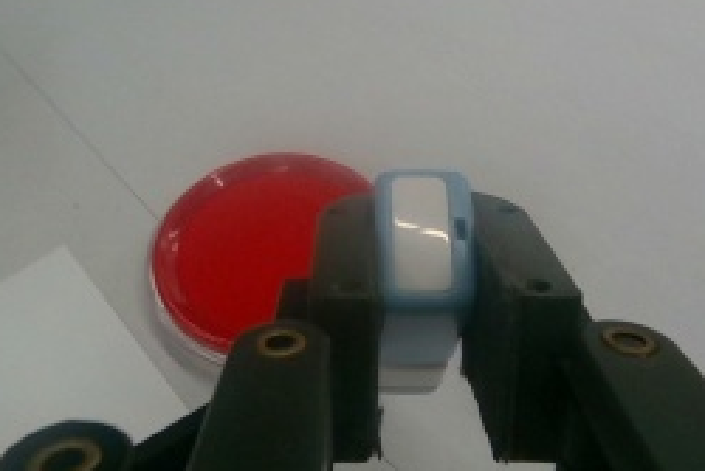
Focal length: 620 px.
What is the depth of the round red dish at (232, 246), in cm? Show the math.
Actual span ≈ 7.1 cm
Edges: (172, 319), (312, 157)
Apparent span = √((312 - 172)² + (319 - 157)²) = 214 px
Depth = focal length × actual span / apparent span = 620 × 7.1 / 214 = 20.6 cm
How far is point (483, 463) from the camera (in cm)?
16.3
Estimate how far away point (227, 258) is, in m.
0.190
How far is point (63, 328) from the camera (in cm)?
19.0
